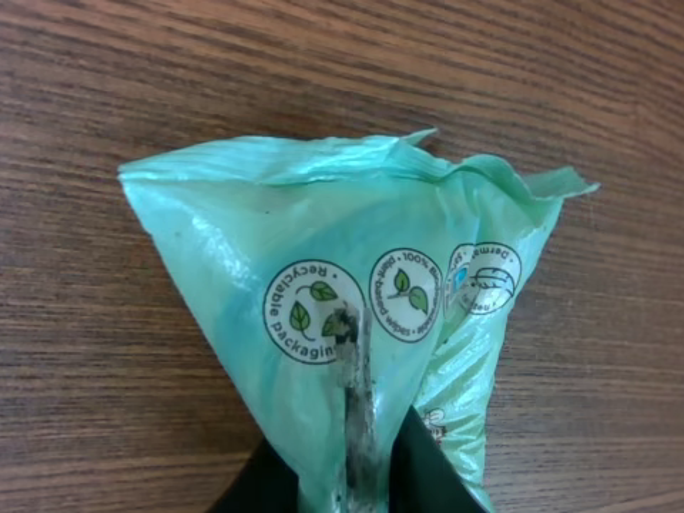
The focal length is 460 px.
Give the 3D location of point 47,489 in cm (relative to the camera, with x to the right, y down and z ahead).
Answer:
(-5.9, 4.7, 9.3)

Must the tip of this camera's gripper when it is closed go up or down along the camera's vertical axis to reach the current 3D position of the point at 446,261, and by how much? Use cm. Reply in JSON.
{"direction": "up", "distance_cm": 3.4}

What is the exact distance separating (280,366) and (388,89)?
65 millimetres

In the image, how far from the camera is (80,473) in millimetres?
95

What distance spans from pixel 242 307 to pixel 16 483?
6.1 centimetres

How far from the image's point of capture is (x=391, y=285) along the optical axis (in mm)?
82

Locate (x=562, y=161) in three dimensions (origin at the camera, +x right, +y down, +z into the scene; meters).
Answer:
(0.060, -0.026, 0.125)

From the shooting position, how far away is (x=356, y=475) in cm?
7.5

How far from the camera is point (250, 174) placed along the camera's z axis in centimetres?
8.5

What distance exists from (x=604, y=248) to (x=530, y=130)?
4.6 centimetres

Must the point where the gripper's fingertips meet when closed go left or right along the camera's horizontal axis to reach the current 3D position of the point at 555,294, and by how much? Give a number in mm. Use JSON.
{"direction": "right", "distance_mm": 61}

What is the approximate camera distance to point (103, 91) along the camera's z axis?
0.275ft

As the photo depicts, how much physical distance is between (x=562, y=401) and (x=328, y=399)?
10.0 centimetres

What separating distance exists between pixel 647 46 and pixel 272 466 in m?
0.15

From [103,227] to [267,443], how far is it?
51mm

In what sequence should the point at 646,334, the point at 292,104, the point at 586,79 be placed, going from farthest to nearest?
the point at 646,334
the point at 586,79
the point at 292,104

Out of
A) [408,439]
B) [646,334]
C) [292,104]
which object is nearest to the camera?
[408,439]

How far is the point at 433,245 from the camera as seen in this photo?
88 mm

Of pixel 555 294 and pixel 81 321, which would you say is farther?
pixel 555 294

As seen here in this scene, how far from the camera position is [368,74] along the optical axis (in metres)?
0.10

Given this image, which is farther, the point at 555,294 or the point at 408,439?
the point at 555,294

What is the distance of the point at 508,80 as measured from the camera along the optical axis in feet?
0.37

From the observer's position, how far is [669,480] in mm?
173

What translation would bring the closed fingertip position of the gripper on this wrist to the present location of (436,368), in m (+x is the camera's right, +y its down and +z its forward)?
(0.019, -0.011, 0.004)

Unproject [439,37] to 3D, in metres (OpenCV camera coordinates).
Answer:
(0.022, -0.050, 0.105)

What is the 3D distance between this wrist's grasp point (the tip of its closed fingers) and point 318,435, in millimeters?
21

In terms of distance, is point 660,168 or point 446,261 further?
point 660,168
